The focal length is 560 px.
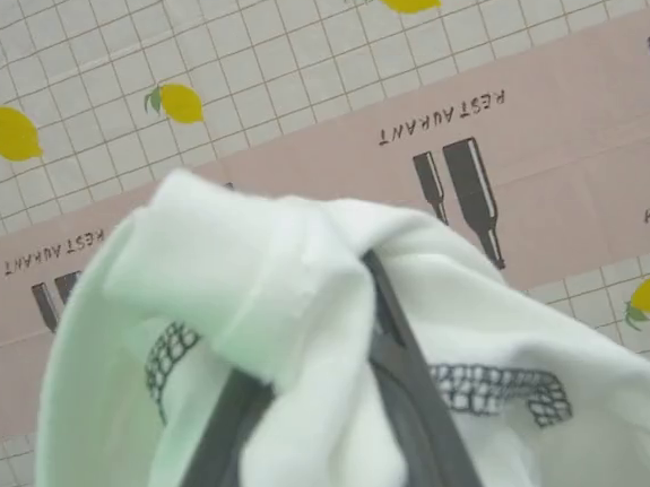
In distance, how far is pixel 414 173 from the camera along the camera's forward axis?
750mm

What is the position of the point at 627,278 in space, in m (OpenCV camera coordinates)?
(0.394, 0.045, 0.739)

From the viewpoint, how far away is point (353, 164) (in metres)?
0.758

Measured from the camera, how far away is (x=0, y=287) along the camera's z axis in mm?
862

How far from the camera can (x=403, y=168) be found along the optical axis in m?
0.751

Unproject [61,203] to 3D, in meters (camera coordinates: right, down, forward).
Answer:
(-0.397, -0.060, 0.819)

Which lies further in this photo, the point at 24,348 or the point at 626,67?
the point at 24,348

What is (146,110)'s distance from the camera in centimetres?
77.7

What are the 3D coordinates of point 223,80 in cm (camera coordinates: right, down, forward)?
(-14.2, -22.5, 75.6)

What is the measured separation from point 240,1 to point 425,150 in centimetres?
31.8

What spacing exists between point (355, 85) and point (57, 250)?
0.511 metres

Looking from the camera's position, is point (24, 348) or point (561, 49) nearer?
point (561, 49)

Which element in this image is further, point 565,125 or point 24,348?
point 24,348

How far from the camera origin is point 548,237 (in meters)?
0.744

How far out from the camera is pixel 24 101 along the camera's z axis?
31.26 inches

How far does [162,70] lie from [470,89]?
0.420 meters

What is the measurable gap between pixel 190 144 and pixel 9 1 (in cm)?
33.4

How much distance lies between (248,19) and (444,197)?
355 millimetres

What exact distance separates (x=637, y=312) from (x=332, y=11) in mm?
563

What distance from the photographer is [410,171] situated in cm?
75.0

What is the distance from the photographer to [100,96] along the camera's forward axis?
2.560ft
